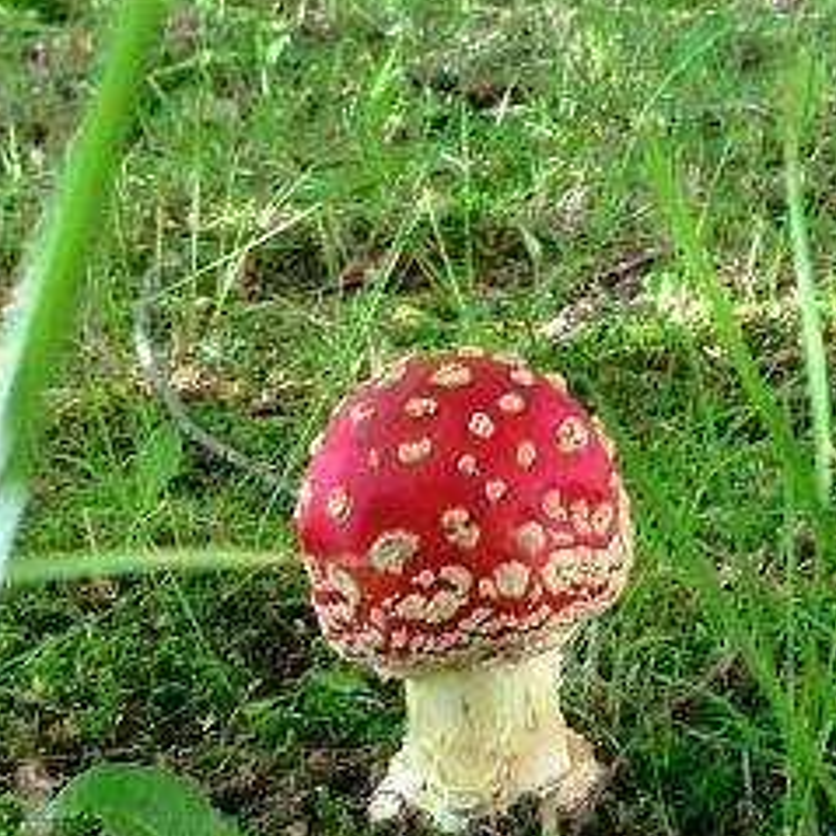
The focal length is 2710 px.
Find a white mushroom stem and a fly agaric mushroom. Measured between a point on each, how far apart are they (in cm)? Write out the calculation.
White mushroom stem: at (484, 743), depth ≈ 58.7 cm
Fly agaric mushroom: at (466, 571), depth ≈ 55.6 cm
Difference in the image plane ≈ 3.5 cm
Depth difference = 58.7 - 55.6 = 3.1 cm
Total distance = √(difference in the image plane² + depth difference²) = √(3.5² + 3.1²) = 4.7 cm
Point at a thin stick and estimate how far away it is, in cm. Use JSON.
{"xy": [173, 393], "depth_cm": 69.9}
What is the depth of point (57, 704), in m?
0.618
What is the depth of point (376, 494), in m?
0.553
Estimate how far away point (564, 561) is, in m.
0.562
